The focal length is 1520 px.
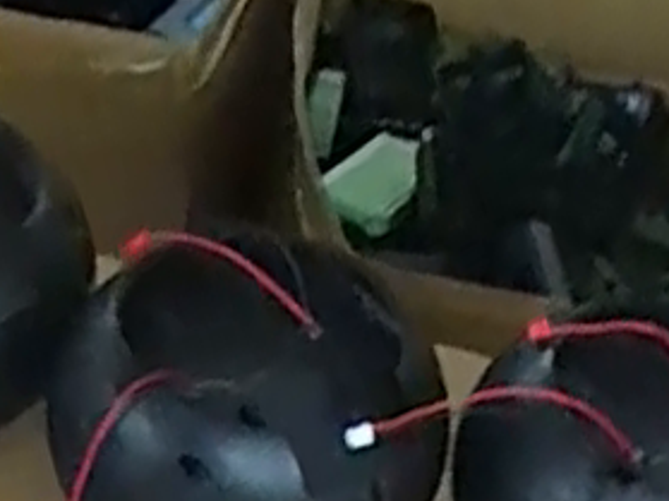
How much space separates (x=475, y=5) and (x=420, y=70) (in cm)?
26.5

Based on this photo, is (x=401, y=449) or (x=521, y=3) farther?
(x=521, y=3)

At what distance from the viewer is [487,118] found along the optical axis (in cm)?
129.3

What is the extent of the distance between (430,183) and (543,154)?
11.5 centimetres

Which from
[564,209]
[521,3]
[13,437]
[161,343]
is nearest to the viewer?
[161,343]

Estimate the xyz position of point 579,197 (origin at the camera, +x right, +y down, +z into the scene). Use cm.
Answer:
(19.4, -4.1, 125.5)

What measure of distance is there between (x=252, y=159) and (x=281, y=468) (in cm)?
68.1

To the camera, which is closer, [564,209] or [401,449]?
[401,449]

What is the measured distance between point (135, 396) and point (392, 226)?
2.420 ft

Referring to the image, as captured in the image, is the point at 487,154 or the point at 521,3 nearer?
the point at 487,154

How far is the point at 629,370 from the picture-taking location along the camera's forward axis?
0.521 meters

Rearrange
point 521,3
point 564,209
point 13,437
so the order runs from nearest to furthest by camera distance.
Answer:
point 13,437 → point 564,209 → point 521,3

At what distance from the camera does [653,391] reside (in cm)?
52.1

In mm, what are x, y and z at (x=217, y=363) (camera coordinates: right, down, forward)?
(-37, 36, 483)

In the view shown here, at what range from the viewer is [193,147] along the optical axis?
1.127 m

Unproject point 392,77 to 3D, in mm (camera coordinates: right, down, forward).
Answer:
(47, -145, 1301)

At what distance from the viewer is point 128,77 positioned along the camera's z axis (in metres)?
1.085

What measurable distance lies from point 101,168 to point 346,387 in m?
0.708

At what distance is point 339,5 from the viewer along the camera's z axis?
1358mm

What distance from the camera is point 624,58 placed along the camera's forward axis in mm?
1616

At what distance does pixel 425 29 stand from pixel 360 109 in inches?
3.74

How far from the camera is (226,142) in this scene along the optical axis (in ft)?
3.713

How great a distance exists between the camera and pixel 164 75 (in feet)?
3.546
